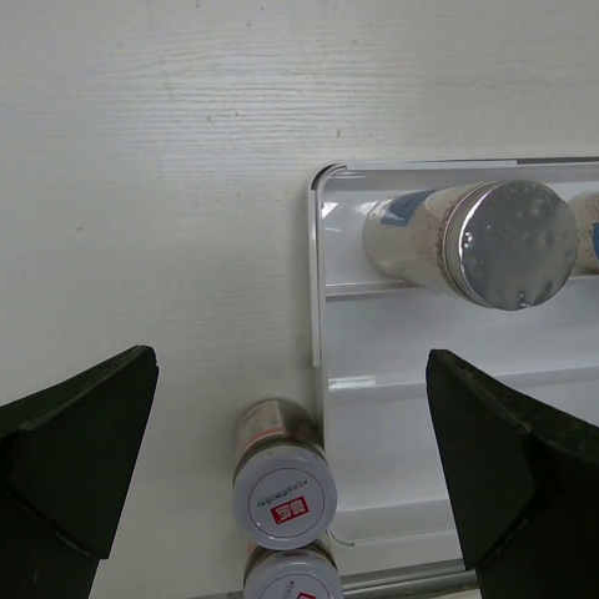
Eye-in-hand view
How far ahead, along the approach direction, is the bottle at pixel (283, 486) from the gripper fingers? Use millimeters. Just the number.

15

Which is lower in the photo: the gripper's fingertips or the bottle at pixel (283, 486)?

the bottle at pixel (283, 486)

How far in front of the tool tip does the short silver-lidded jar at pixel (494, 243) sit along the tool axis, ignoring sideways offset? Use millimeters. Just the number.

70

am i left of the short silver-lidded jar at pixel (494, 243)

yes

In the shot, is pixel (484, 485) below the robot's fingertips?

yes

